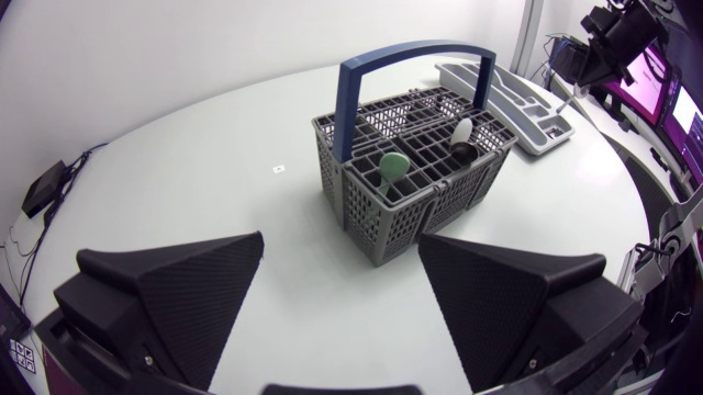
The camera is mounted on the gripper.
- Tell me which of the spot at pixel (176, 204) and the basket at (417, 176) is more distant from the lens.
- the spot at pixel (176, 204)
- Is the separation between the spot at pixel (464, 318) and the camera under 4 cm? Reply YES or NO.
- NO
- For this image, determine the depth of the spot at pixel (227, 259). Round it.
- about 8 cm
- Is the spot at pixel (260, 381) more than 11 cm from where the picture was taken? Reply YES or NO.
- YES
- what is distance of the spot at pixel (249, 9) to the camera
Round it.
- about 49 cm
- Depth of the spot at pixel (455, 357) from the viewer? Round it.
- about 19 cm
